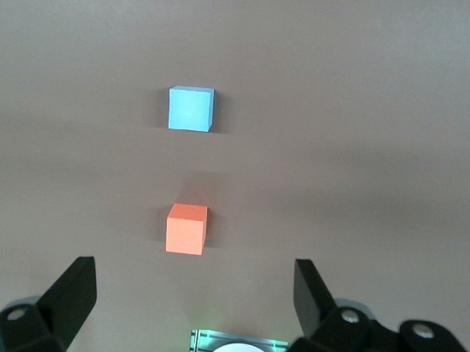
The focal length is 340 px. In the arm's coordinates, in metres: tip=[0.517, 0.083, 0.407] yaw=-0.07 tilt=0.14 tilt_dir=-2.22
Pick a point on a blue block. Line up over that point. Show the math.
Blue block: pixel (190, 113)
Going straight down, the gripper lands at: (230, 122)
Offset right in the picture ≈ -0.058 m
Offset up in the picture ≈ 0.023 m
Picture right, in the arm's axes = (cos(yaw), sin(yaw)) = (cos(-0.07), sin(-0.07)) = (0.998, -0.070)
Picture up, in the arm's axes = (-sin(yaw), cos(yaw)) = (0.070, 0.998)
Move = offset right × picture right + offset up × picture up = -0.058 × (0.998, -0.070) + 0.023 × (0.070, 0.998) = (-0.056, 0.027) m
Target = tip + move = (0.517, 0.083) + (-0.056, 0.027) = (0.461, 0.110) m
Distance to move = √((-0.056)² + 0.027²) = 0.062 m
Lined up before moving (within 0.02 m)? 0.062 ≥ 0.02, so no
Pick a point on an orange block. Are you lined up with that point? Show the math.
Orange block: pixel (186, 223)
Going straight down, the gripper lands at: (230, 122)
Offset right in the picture ≈ -0.070 m
Offset up in the picture ≈ -0.159 m
Picture right, in the arm's axes = (cos(yaw), sin(yaw)) = (cos(-0.07), sin(-0.07)) = (0.998, -0.070)
Picture up, in the arm's axes = (-sin(yaw), cos(yaw)) = (0.070, 0.998)
Move = offset right × picture right + offset up × picture up = -0.070 × (0.998, -0.070) + (-0.159) × (0.070, 0.998) = (-0.081, -0.154) m
Target = tip + move = (0.517, 0.083) + (-0.081, -0.154) = (0.436, -0.071) m
Distance to move = √((-0.081)² + (-0.154)²) = 0.174 m
Lined up (within 0.02 m)? 0.174 ≥ 0.02, so no
